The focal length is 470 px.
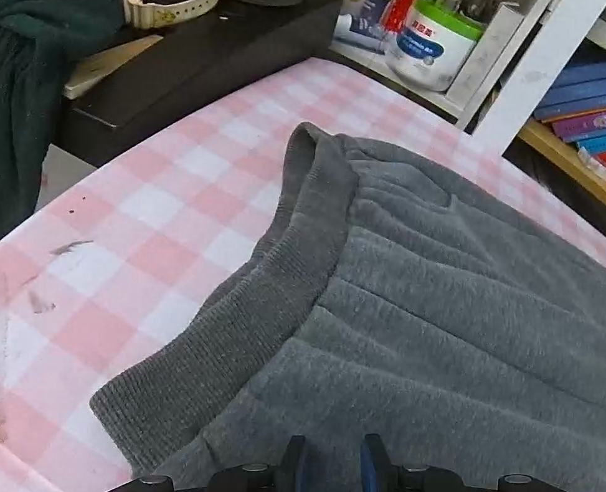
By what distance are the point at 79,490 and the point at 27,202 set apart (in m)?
0.228

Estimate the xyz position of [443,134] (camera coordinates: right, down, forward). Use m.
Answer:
(0.136, -0.114, 0.441)

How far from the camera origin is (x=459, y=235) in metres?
0.277

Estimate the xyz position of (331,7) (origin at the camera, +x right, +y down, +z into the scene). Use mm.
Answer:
(26, -259, 455)

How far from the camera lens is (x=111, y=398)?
0.136 m

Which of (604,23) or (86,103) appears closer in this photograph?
(86,103)

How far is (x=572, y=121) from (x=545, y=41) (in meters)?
0.142

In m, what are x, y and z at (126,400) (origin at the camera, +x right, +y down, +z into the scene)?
(-0.058, 0.047, 0.137)

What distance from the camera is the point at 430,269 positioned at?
22.9 centimetres

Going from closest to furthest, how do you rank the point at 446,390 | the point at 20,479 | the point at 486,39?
the point at 20,479
the point at 446,390
the point at 486,39

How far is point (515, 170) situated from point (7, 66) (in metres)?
0.467

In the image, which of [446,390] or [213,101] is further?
[213,101]

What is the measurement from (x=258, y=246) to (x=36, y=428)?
0.429 feet

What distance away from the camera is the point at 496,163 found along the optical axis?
44.6cm

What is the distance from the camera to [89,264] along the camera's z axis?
18.7 centimetres

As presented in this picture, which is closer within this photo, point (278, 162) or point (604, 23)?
point (278, 162)

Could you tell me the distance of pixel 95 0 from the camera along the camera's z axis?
26.7 centimetres

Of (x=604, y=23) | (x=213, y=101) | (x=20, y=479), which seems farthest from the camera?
(x=604, y=23)

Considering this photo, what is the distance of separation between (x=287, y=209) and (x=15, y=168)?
7.62 inches

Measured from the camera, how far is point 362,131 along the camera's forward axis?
37.5 cm

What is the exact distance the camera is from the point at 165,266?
0.201m

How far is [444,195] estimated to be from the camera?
31.6 cm

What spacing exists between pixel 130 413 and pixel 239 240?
0.368 feet
